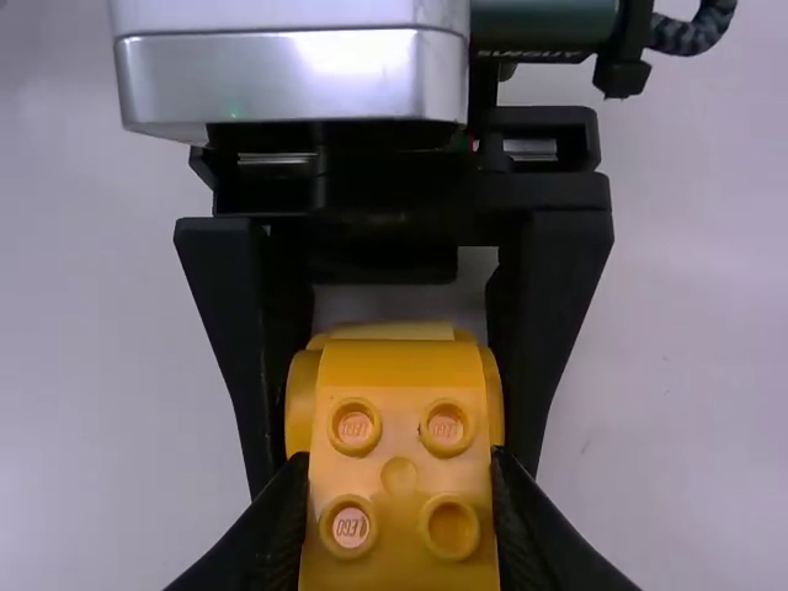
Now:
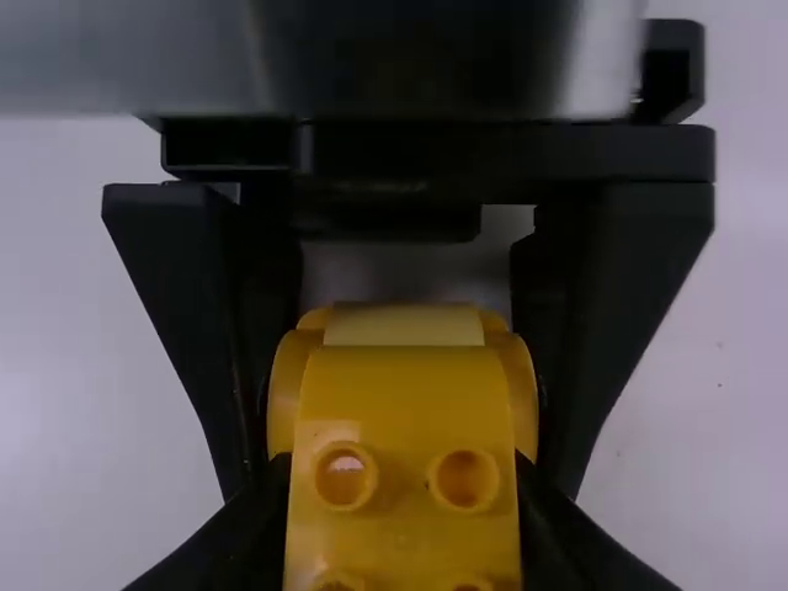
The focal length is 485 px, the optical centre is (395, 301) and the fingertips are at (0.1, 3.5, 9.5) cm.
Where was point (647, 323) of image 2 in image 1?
[572, 318]
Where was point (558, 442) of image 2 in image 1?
[517, 419]
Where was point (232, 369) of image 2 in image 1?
[260, 356]
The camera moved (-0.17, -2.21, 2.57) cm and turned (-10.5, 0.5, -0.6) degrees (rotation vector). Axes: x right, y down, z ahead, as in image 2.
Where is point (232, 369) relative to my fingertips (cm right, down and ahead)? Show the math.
Same point in image 1: (260, 356)
Lens distortion: small
Corrected for the turn = (260, 356) rotated by (10.5, -0.5, 0.6) degrees = (256, 265)
Shift in y = 265 - 369 = -104 px
Pixels from centre = 265 - 301 = -36 px
Depth = (focal length * move down - pixels from centre * move ahead) / shift = (485 * (-2.21) - (-36) * 2.57) / (-104) = (-1071.85 - (-92.52)) / (-104) = -979.33 / (-104) = 9.4 cm
Right of the camera = (x - centre x) * depth / focal length = (232 - 395) * 9.4 / 485 = -3.2 cm
Down from the camera = (y - centre y) * depth / focal length = (369 - 301) * 9.4 / 485 = 1.3 cm
Offset = (right, down, depth) - fingertips = (-3.2, 1.3, 9.4) - (0.1, 3.5, 9.5) = (-3.3, -2.2, -0.1) cm
If I closed now, would that point be between the fingertips? no
